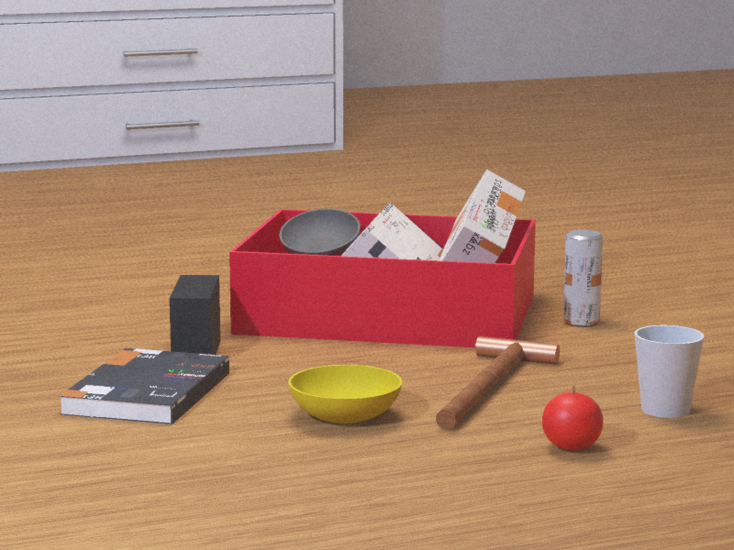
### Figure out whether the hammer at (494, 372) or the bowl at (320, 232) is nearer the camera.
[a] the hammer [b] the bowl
a

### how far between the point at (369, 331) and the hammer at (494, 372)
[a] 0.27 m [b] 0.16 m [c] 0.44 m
a

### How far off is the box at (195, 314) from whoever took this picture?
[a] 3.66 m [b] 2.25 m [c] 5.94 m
b

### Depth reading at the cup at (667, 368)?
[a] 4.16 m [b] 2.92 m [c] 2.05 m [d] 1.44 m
c

